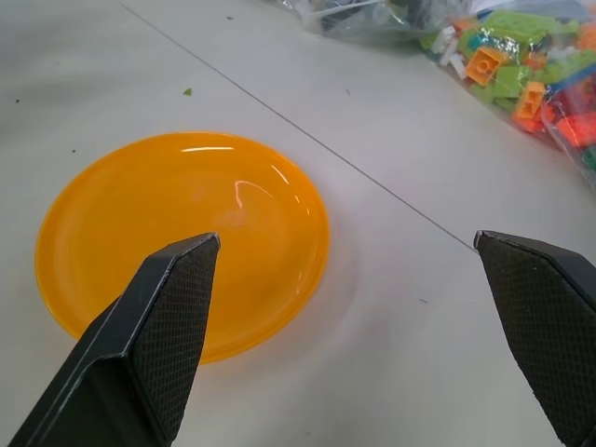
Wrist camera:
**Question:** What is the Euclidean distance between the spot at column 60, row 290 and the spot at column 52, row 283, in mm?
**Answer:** 7 mm

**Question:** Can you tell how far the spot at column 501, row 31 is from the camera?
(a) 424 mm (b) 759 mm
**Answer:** a

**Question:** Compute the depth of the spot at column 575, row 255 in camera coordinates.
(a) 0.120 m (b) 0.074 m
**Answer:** b

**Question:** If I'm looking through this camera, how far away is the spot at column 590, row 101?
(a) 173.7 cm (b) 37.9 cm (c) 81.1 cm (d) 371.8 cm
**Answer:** b

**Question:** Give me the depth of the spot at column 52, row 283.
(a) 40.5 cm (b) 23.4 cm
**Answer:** b

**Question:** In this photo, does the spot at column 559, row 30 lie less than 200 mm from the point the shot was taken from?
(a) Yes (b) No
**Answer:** b

